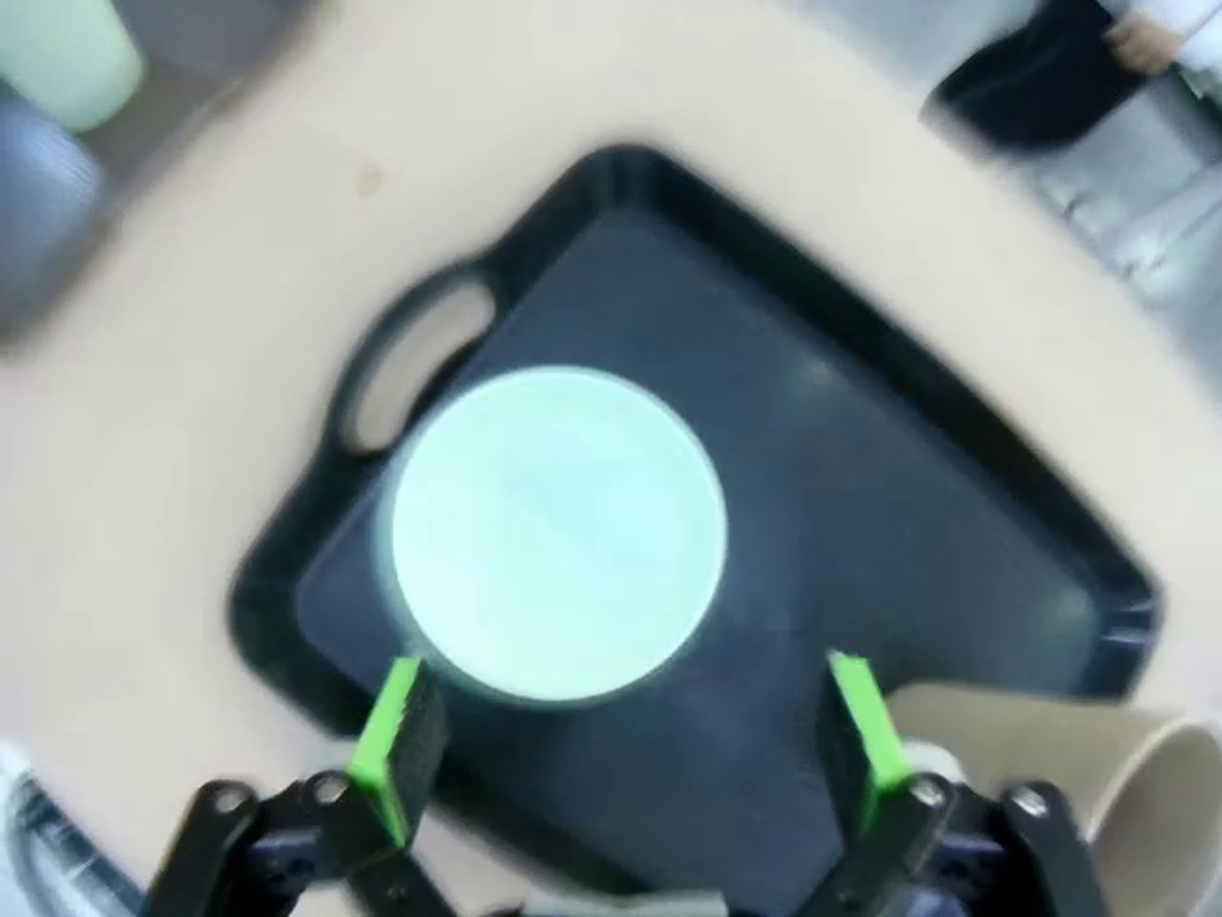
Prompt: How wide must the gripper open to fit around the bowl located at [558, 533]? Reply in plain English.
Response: 116 millimeters

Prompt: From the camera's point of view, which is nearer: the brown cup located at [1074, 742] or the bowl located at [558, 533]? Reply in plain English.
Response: Closer: the brown cup

